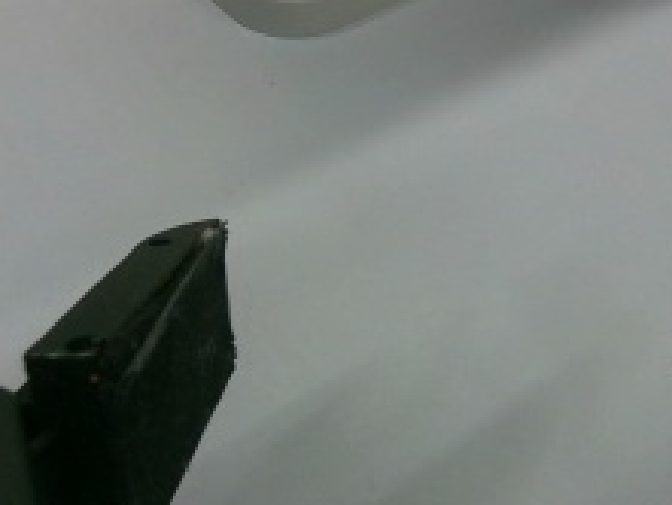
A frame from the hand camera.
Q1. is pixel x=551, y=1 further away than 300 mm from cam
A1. No.

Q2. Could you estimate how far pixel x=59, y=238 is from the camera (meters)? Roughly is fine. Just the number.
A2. 0.15

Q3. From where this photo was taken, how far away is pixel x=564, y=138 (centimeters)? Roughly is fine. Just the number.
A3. 17

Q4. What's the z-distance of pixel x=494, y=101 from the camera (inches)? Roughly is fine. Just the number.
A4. 7

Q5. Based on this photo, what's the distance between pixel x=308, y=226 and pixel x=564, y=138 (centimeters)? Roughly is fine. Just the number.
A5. 8

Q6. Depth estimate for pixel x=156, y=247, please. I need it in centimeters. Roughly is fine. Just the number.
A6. 9

